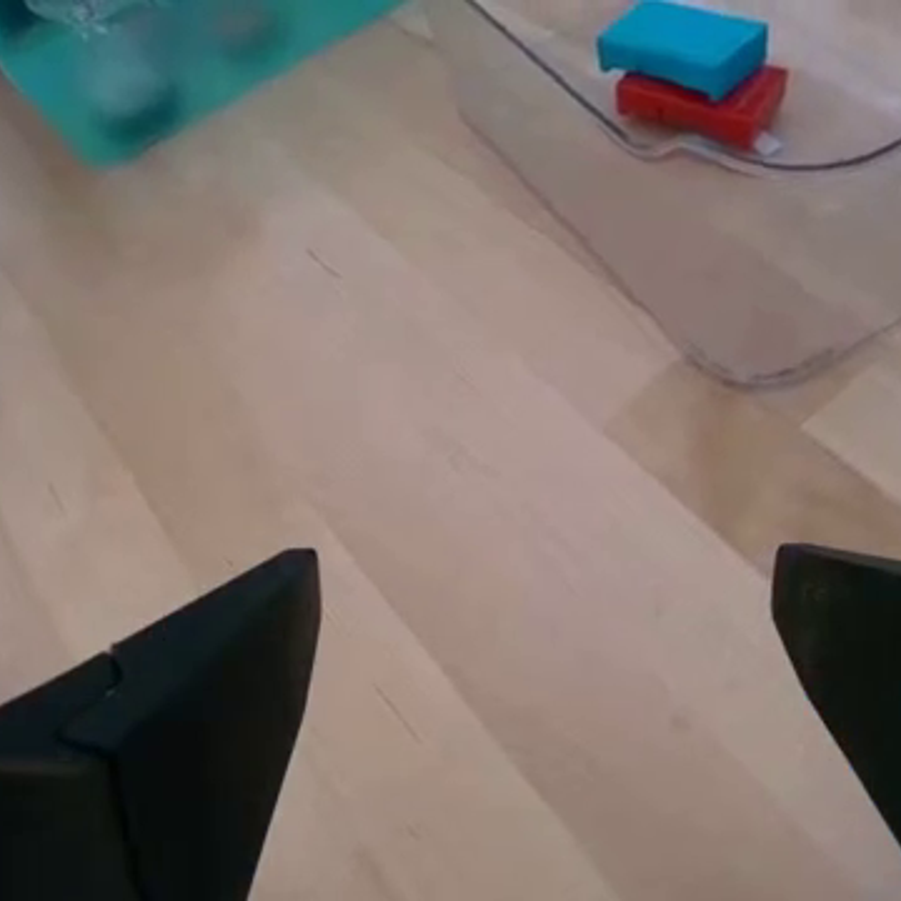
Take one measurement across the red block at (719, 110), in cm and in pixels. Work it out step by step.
Actual size: about 6.5 cm
Opposite edges: (619, 110), (777, 110)
Apparent size = 777 - 619 = 158 px
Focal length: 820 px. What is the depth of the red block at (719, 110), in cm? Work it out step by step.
Distance from the camera = focal length * actual size / apparent size = 820 * 6.5 / 158 = 33.7 cm
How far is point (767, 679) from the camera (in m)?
0.23
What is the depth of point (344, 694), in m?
0.25
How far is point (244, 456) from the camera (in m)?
0.31
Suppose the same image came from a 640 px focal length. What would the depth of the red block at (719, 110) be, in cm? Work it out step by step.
Distance from the camera = focal length * actual size / apparent size = 640 * 6.5 / 158 = 26.3 cm
